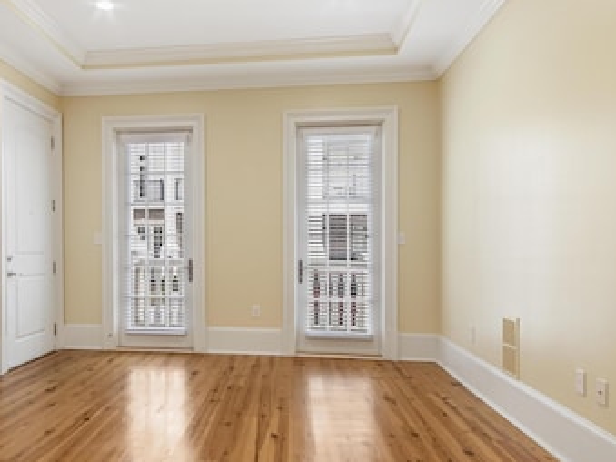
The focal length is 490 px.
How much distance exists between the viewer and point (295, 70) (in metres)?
4.83

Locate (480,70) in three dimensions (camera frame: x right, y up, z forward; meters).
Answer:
(1.22, 1.18, 3.98)

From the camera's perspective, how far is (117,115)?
4.92 metres

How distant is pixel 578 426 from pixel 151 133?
170 inches

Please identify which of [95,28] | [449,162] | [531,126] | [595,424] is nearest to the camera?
[595,424]

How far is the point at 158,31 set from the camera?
4.11 metres

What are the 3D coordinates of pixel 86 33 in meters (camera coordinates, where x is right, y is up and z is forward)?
(-1.94, 1.72, 4.04)

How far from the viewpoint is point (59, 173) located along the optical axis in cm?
481

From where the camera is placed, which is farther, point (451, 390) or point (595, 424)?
point (451, 390)

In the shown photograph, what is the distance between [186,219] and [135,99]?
138 centimetres

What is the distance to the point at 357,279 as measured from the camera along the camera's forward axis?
511 cm

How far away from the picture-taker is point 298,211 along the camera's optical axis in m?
5.08

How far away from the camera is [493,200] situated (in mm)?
3705

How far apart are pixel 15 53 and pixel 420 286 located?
432 cm

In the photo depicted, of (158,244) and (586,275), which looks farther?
(158,244)

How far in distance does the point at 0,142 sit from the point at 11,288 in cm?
127

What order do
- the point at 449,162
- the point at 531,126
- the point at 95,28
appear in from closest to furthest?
1. the point at 531,126
2. the point at 95,28
3. the point at 449,162

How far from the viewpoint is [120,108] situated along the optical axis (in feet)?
16.2

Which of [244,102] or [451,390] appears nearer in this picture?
[451,390]

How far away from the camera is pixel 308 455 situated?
2522 mm

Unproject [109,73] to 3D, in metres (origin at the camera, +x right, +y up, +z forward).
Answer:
(-1.96, 1.54, 4.57)

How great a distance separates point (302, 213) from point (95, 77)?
2509 millimetres

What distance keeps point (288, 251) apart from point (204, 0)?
2.39m
